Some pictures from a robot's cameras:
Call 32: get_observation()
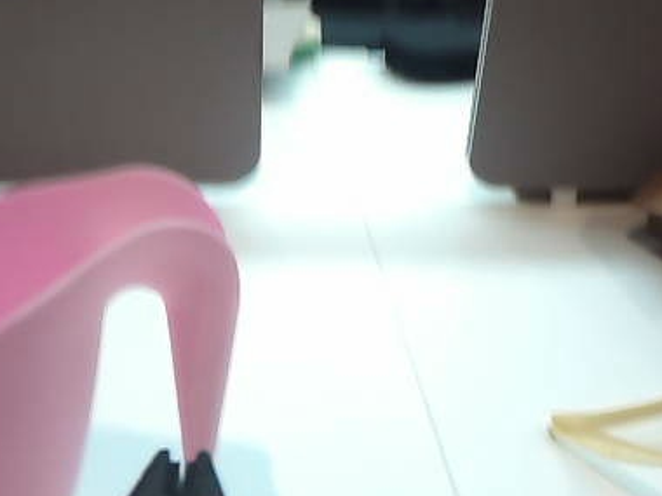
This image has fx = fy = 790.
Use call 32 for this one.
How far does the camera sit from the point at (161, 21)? 65.2 cm.
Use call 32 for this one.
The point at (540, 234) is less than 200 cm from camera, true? Yes.
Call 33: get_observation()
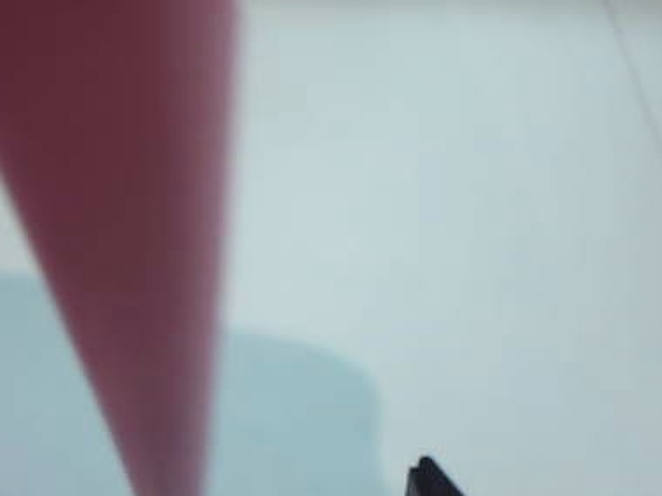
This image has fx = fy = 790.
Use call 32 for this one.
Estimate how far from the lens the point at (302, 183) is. 83.0 cm.
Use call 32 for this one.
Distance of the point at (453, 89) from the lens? 113.1 cm.
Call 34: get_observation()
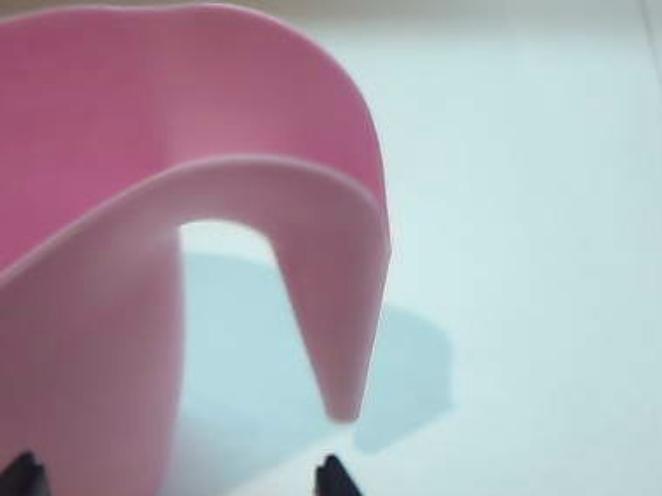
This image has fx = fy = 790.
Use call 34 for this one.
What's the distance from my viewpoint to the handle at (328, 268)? 21.6 cm.
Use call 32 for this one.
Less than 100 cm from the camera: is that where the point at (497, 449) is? Yes.
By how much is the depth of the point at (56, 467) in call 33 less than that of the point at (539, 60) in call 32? 50.1 cm.
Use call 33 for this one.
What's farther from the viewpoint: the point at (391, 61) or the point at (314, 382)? The point at (391, 61).
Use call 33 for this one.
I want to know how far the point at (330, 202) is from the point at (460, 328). 6.7 cm.
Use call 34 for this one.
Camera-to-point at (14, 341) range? 18.3 cm.
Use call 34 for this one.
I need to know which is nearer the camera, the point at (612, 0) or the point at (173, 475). The point at (173, 475).
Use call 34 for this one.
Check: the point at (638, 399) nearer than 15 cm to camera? No.
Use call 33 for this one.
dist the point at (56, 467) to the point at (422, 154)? 17.3 cm.
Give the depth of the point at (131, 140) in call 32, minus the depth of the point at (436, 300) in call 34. 31.5 cm.
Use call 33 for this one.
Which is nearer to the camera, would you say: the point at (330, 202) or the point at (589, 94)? The point at (330, 202).
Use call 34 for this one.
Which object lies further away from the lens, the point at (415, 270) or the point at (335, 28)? The point at (335, 28).
